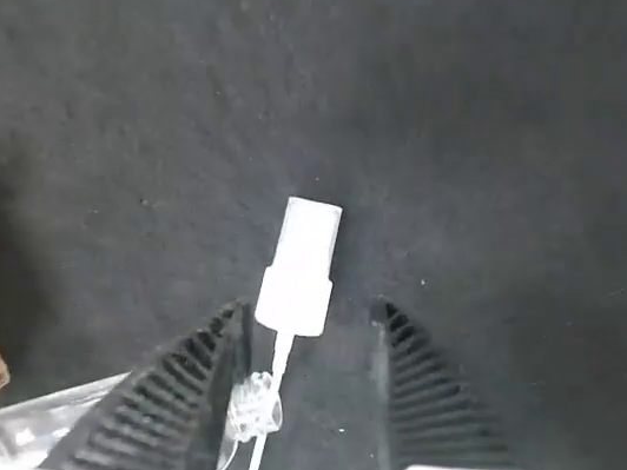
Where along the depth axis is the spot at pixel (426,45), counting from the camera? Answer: 180 millimetres
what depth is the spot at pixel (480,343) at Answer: 198 millimetres
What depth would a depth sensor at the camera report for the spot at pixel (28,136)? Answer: 196 millimetres
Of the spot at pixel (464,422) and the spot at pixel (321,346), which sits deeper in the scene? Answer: The spot at pixel (321,346)
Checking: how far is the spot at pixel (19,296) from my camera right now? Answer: 206 millimetres
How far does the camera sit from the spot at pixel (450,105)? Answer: 183 millimetres
